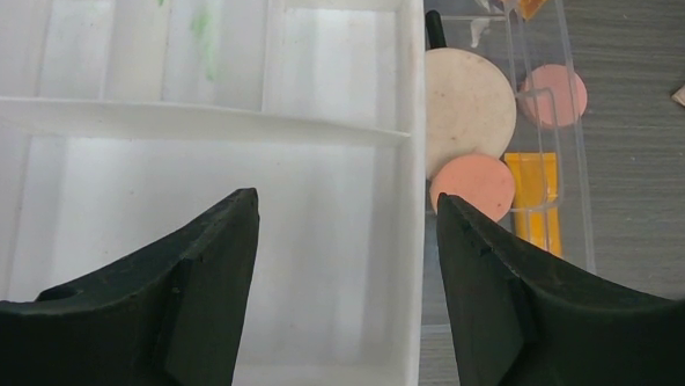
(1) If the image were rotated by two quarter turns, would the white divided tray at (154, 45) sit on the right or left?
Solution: right
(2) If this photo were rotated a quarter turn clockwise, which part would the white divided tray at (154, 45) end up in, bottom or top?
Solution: top
